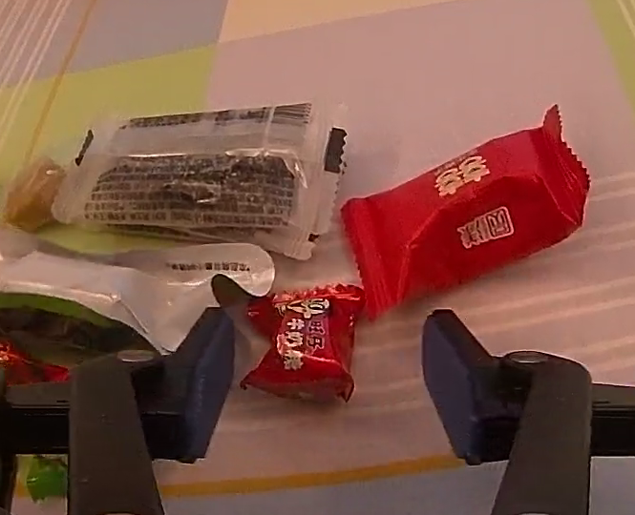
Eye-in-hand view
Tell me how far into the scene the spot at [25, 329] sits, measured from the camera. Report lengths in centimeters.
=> 18.3
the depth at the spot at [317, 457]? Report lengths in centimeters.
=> 17.0
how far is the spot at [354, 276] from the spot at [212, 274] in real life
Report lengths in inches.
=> 1.5
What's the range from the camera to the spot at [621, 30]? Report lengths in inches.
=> 9.0
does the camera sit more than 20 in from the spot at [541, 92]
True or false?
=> false
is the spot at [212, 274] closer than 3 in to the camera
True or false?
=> false
